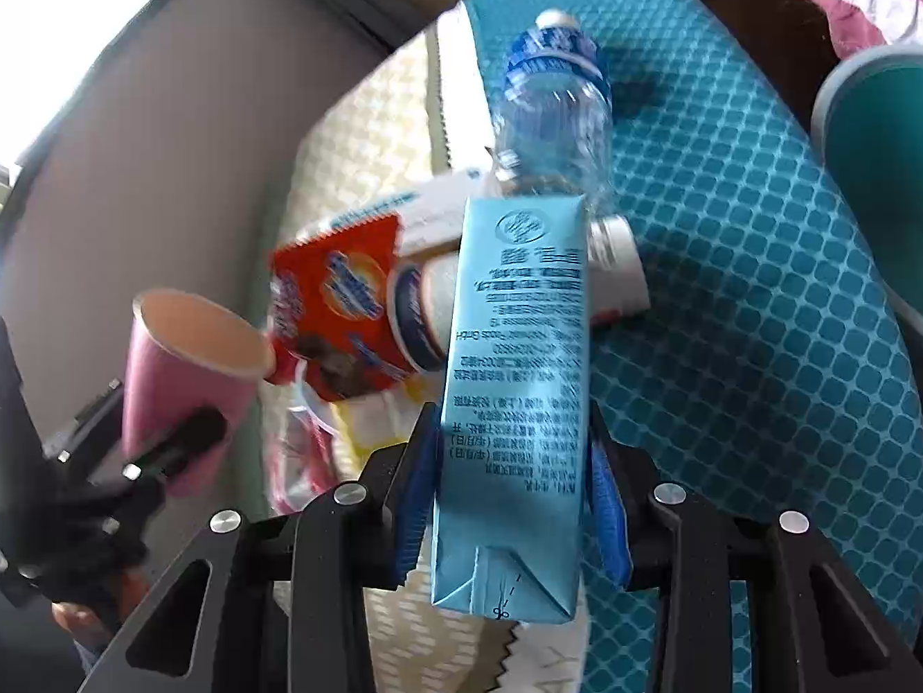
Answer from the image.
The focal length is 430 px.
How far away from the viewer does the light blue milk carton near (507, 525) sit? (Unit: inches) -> Somewhere near 3.9in.
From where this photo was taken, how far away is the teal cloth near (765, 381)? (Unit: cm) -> It's roughly 15.5cm from the lens.
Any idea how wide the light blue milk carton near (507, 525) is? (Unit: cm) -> About 3.8cm, judging by the image.
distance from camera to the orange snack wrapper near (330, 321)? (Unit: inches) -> The depth is 7.5in.
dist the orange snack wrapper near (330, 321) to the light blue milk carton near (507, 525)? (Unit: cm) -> 13.4cm or so.
